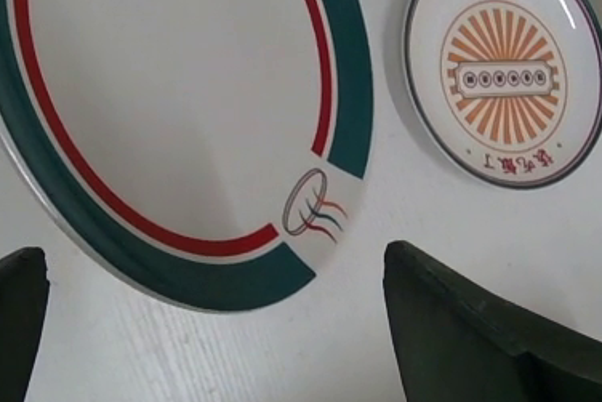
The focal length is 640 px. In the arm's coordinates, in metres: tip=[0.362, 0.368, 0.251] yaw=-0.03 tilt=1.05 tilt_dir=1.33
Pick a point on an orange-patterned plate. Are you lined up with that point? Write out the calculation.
Orange-patterned plate: pixel (506, 52)
Spot straight below the gripper: (184, 261)
Offset right in the image ≈ 0.286 m
Offset up in the image ≈ 0.151 m
Image right, in the arm's axes = (cos(yaw), sin(yaw)) = (cos(-0.03), sin(-0.03)) = (1.000, -0.030)
Image up, in the arm's axes = (-sin(yaw), cos(yaw)) = (0.030, 1.000)
Move = offset right × image right + offset up × image up = 0.286 × (1.000, -0.030) + 0.151 × (0.030, 1.000) = (0.291, 0.142) m
New position = tip + move = (0.362, 0.368) + (0.291, 0.142) = (0.653, 0.510) m
Length of the move = √(0.291² + 0.142²) = 0.324 m
Lined up (within 0.02 m)? 0.324 ≥ 0.02, so no
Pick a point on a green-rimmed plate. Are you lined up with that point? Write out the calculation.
Green-rimmed plate: pixel (164, 28)
Spot straight below the gripper: (184, 261)
Offset right in the image ≈ -0.004 m
Offset up in the image ≈ 0.070 m
Image right, in the arm's axes = (cos(yaw), sin(yaw)) = (cos(-0.03), sin(-0.03)) = (1.000, -0.030)
Image up, in the arm's axes = (-sin(yaw), cos(yaw)) = (0.030, 1.000)
Move = offset right × image right + offset up × image up = -0.004 × (1.000, -0.030) + 0.070 × (0.030, 1.000) = (-0.002, 0.070) m
New position = tip + move = (0.362, 0.368) + (-0.002, 0.070) = (0.360, 0.438) m
Length of the move = √((-0.002)² + 0.070²) = 0.070 m
Lined up (within 0.02 m)? 0.070 ≥ 0.02, so no
